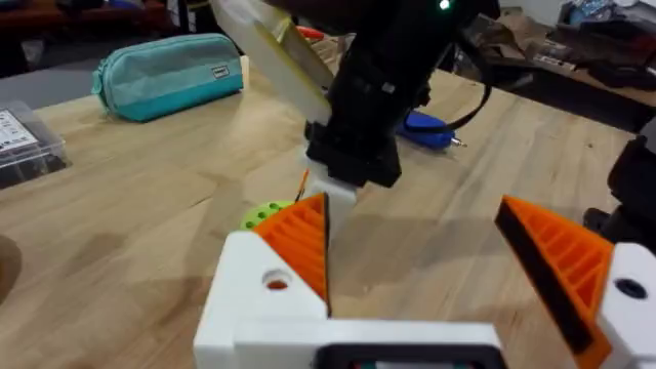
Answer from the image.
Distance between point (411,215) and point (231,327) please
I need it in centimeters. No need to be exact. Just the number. 38
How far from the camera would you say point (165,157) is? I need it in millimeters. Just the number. 481
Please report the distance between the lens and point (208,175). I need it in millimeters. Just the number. 461
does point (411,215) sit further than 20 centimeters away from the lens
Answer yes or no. Yes.
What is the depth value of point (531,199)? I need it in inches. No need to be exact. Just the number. 20
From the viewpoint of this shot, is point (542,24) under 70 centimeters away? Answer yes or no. No.
